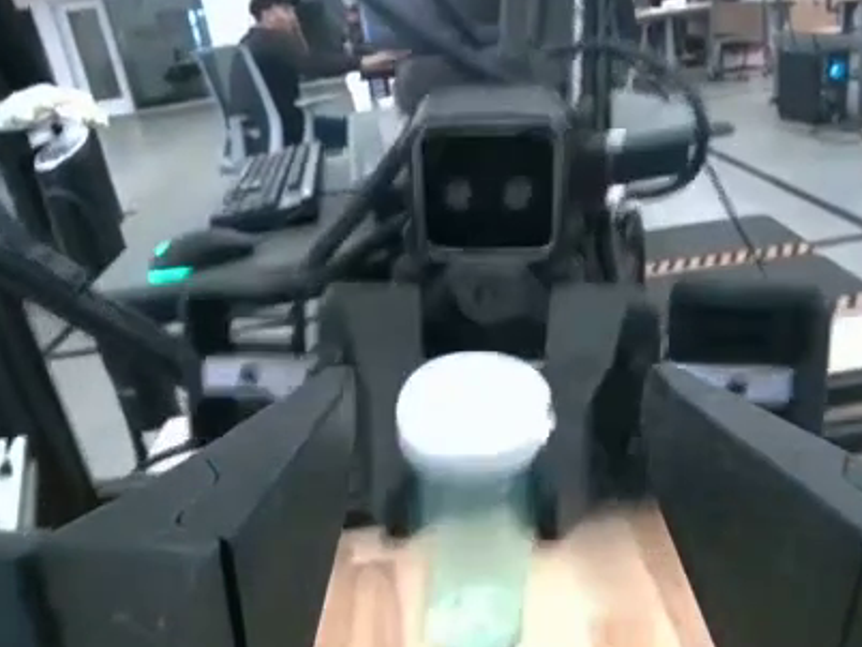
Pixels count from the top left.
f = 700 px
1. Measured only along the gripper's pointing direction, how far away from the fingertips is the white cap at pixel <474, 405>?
0.009 m
